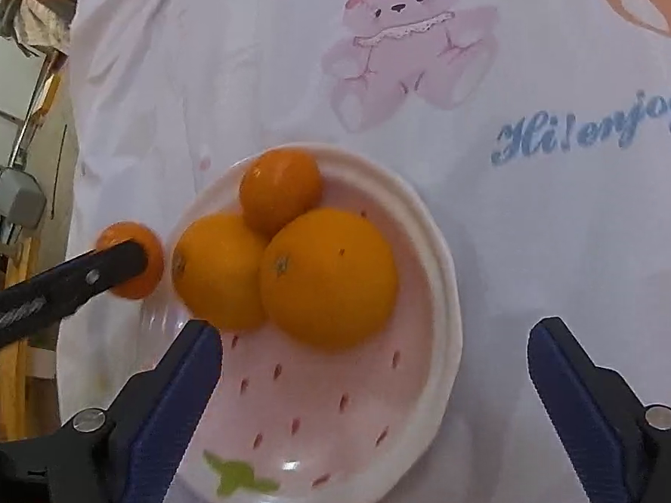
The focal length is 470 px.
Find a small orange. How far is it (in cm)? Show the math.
Location: (281, 185)
Opposite edges: (242, 212), (315, 162)
Size in pixels = √((315 − 242)² + (212 − 162)²) = 88 px
Actual size ≈ 4.4 cm
Distance = focal length × actual size / size in pixels = 470 × 4.4 / 88 = 23.5 cm
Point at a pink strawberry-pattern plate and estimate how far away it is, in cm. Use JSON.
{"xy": [302, 437], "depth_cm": 21.5}
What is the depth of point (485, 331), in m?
0.186
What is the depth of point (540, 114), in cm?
20.1
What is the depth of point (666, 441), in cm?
6.1
